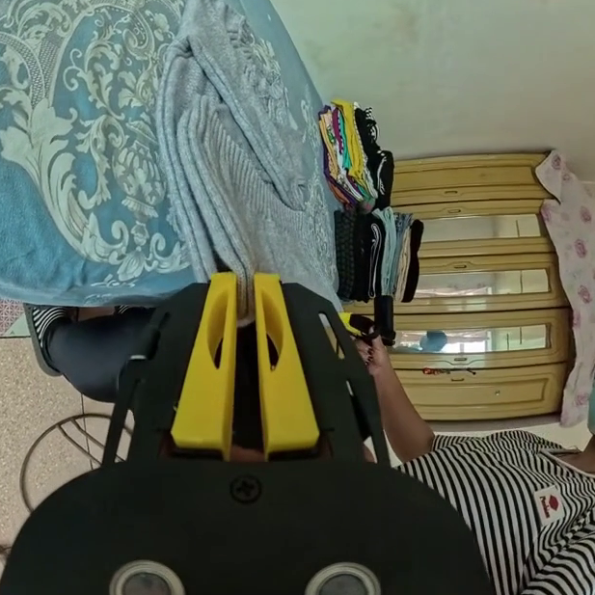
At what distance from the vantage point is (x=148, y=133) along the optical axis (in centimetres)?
19.8

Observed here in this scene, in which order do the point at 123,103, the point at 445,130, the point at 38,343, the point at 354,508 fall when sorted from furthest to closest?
the point at 445,130 > the point at 38,343 > the point at 123,103 > the point at 354,508

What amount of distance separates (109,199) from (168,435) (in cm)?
18.5

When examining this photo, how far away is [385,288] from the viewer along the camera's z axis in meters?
1.043

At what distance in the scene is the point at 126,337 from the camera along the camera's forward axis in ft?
0.823

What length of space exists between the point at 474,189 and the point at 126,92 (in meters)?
1.852

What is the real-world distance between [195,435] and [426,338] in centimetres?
173.1

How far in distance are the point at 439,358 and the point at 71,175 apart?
1.797m

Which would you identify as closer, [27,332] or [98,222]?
[98,222]

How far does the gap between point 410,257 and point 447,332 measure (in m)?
0.800

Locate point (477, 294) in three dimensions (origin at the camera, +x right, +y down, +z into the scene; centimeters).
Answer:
(109.6, -0.4, 146.5)

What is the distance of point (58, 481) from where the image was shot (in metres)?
0.413

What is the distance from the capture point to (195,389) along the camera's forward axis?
0.230 feet

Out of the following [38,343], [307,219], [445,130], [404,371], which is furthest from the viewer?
[404,371]

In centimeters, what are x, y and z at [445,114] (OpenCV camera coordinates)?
(81.8, -91.8, 111.9)

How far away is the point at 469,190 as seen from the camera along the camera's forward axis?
4.733 feet

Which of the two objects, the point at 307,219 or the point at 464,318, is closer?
the point at 307,219

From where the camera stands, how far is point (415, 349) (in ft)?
5.216

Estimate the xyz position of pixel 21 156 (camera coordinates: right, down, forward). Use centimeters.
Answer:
(-16.5, -8.7, 9.2)

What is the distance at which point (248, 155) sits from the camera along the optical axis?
361 millimetres

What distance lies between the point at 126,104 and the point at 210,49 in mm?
180

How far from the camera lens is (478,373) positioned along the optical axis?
1.450 meters

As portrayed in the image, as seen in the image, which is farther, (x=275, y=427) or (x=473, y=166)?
(x=473, y=166)
